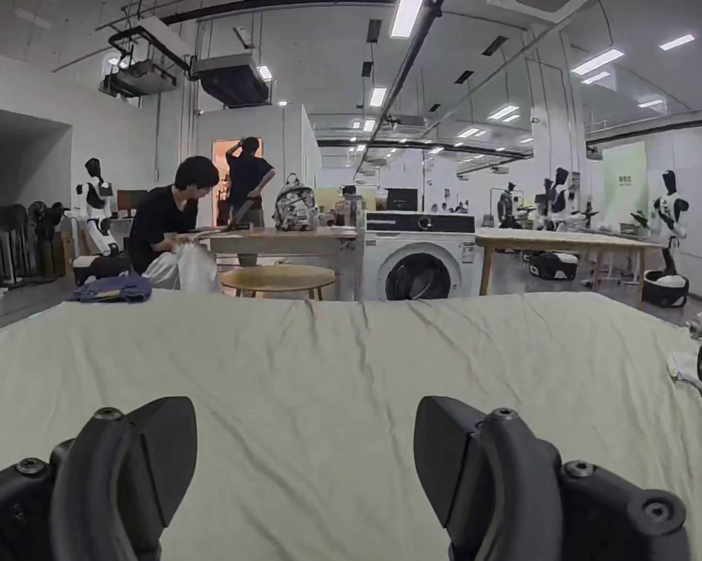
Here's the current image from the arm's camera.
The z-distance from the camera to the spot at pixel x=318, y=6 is 457 cm.
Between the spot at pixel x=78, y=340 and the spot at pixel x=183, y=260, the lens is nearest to the spot at pixel x=78, y=340.
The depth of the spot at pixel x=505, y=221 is 643 cm.
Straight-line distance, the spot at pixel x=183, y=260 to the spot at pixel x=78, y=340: 103 cm.
